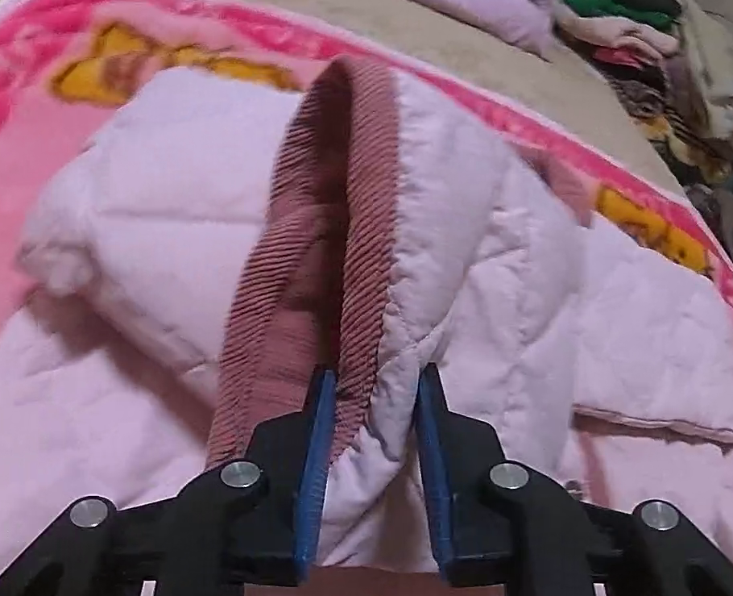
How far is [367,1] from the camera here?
849mm

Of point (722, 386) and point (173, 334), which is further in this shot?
point (722, 386)

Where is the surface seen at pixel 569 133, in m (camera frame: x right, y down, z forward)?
(0.322, -0.255, 0.705)

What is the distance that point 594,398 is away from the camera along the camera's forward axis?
237 millimetres

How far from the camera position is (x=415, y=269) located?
0.387 ft

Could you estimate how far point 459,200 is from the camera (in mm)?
131

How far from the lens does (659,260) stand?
0.407 metres

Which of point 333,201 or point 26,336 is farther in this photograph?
point 26,336

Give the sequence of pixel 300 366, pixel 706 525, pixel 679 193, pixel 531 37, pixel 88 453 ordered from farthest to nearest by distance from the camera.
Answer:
pixel 531 37
pixel 679 193
pixel 706 525
pixel 88 453
pixel 300 366

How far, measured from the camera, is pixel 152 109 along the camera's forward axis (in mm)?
233

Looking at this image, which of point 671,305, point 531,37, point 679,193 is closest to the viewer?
point 671,305

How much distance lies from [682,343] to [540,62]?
0.989 meters

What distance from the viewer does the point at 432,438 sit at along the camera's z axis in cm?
9.2

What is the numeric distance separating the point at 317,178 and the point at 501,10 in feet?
3.874

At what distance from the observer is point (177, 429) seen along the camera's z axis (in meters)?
0.169

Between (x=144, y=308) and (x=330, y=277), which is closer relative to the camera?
(x=330, y=277)

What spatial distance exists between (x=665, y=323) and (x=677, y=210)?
1.634 feet

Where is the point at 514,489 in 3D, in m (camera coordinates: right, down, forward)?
(0.024, 0.031, 0.074)

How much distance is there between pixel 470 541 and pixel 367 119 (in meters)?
0.104

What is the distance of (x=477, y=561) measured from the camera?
64mm

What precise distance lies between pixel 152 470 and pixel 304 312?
86mm

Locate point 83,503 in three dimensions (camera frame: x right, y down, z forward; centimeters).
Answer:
(-4.6, 3.5, 6.7)
